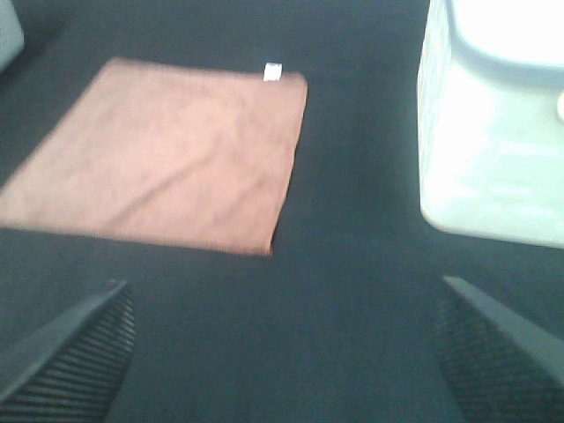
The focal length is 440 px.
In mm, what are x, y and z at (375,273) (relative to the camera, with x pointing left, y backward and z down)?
(-95, -447, 78)

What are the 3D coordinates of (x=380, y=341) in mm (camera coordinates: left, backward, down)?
(-88, -399, 131)

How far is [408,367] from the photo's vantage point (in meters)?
0.382

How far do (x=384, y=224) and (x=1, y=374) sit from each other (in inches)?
17.48

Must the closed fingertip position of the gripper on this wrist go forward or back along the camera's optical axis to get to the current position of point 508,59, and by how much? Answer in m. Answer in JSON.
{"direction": "forward", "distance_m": 0.202}

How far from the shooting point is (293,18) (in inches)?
32.61

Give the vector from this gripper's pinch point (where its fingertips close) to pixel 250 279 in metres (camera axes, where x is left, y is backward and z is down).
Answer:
(0.032, -0.326, 0.053)

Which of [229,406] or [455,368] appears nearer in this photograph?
[455,368]

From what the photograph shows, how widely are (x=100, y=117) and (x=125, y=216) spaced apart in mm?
202

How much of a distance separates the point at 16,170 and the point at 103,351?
21.83 inches

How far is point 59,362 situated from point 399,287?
391 mm

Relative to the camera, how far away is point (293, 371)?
383 mm

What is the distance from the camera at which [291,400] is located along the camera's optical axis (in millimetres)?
367

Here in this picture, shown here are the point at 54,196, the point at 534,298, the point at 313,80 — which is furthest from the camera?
the point at 313,80

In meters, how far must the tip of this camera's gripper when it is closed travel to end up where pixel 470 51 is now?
0.300

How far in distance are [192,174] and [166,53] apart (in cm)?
30.3

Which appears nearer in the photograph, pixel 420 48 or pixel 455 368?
pixel 455 368

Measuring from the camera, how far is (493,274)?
0.443m

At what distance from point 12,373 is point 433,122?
44.7 centimetres

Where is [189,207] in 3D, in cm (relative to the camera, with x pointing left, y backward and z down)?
(10.7, -51.3, 1.3)

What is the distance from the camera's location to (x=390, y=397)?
36.7cm

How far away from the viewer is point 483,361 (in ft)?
0.315

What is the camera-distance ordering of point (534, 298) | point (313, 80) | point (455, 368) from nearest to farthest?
1. point (455, 368)
2. point (534, 298)
3. point (313, 80)

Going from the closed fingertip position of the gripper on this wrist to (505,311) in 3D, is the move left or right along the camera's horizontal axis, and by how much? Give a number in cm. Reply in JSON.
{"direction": "right", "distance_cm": 4.9}

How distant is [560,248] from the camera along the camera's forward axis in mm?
461

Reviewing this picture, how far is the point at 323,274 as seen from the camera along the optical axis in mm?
448
